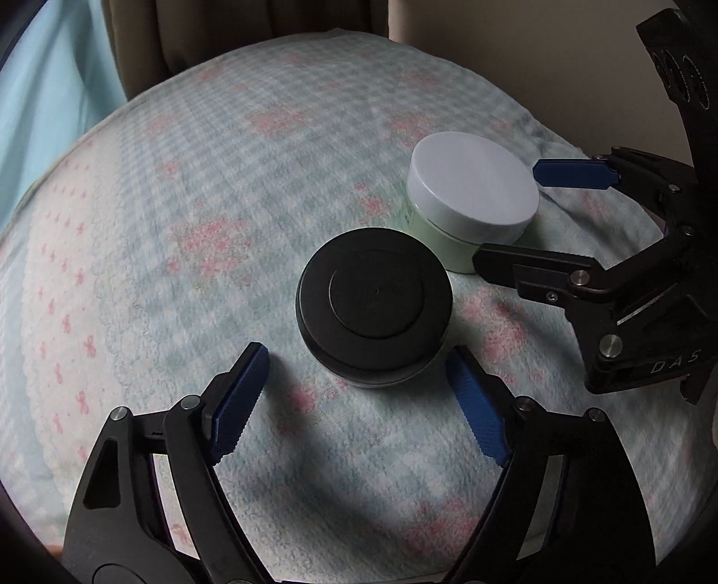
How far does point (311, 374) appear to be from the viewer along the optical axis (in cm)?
10.1

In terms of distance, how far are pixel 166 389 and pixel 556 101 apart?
564 millimetres

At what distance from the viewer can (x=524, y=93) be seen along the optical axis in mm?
320

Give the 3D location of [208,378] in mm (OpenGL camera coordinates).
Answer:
(-61, -38, -98)

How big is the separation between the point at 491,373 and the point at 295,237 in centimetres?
10.7

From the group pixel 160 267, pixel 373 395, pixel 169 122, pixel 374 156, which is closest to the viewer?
pixel 373 395

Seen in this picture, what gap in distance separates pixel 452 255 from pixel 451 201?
0.027 meters

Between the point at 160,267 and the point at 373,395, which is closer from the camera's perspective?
the point at 373,395

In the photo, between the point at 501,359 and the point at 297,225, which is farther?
the point at 297,225

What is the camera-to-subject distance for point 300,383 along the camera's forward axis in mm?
99

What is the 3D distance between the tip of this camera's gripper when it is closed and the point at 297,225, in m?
0.071

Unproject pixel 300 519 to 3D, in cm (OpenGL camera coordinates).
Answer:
(-2.1, -8.8, -7.5)

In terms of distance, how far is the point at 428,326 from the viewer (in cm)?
7.7

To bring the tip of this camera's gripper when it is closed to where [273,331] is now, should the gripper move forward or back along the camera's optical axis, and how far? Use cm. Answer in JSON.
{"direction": "back", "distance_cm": 2.3}

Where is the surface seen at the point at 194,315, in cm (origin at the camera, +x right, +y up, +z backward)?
(-7.4, -1.3, -11.0)

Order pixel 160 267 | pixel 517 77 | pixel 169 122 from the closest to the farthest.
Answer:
pixel 160 267, pixel 169 122, pixel 517 77

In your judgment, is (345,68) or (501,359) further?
(345,68)

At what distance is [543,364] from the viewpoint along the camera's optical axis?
10.2 cm

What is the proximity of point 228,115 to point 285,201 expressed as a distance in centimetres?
13.2

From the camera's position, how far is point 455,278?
121 millimetres

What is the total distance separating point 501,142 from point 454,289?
0.461 ft

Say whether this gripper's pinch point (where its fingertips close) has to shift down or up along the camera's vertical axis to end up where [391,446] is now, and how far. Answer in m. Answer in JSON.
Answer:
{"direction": "down", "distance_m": 0.024}

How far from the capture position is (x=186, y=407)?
64 millimetres

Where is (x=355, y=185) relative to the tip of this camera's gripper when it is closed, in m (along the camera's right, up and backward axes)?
(-0.001, 0.089, -0.013)

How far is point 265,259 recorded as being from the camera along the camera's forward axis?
0.123 m

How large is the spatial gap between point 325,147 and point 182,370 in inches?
5.85

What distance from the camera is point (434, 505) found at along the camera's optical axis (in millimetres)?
78
